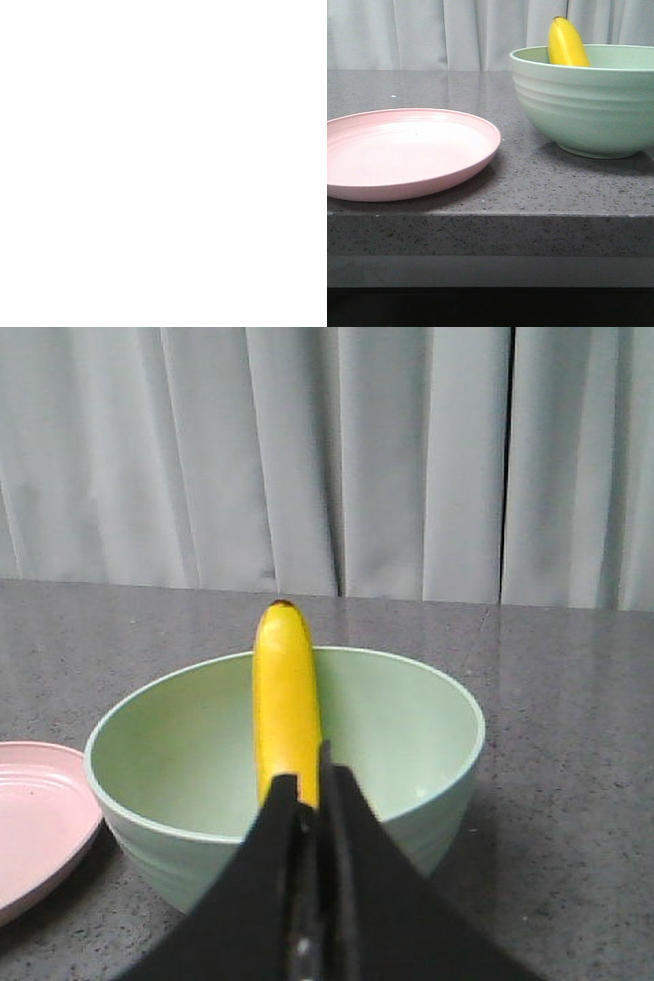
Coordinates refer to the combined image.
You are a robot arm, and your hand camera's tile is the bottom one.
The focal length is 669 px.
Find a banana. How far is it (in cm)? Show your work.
Position in the image: (285, 702)
Endpoints: (254, 706), (319, 703)
Size in pixels = √((319 - 254)² + (706 - 703)²) = 65 px
Actual size ≈ 3.9 cm
Distance from the camera = focal length × actual size / size in pixels = 669 × 3.9 / 65 = 40.1 cm
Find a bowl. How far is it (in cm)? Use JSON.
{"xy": [169, 763], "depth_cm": 40.1}
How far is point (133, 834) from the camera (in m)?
0.283
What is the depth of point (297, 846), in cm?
9.2
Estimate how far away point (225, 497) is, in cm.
86.4
